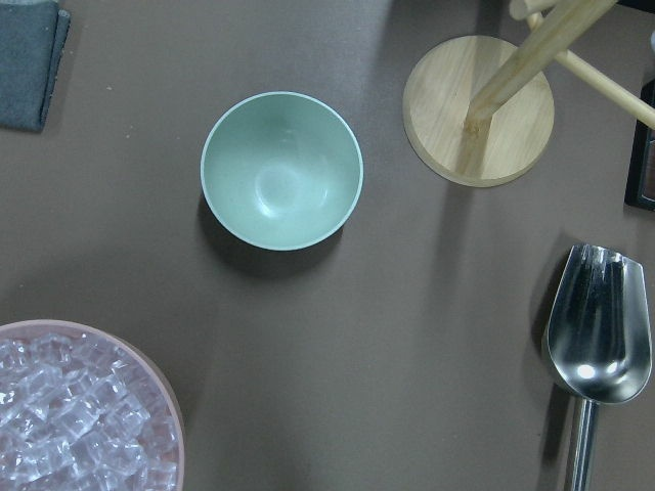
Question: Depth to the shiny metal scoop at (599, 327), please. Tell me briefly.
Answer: About 43.1 centimetres.

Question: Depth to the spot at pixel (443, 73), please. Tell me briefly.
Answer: About 45.8 centimetres.

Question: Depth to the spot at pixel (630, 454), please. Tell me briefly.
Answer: About 44.2 centimetres.

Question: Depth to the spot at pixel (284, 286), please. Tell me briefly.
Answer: About 43.8 centimetres.

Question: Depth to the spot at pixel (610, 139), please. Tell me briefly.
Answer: About 47.5 centimetres.

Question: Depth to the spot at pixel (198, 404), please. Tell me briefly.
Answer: About 42.2 centimetres.

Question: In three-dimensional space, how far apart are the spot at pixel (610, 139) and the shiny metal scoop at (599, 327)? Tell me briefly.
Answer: Estimated: 19.0 centimetres.

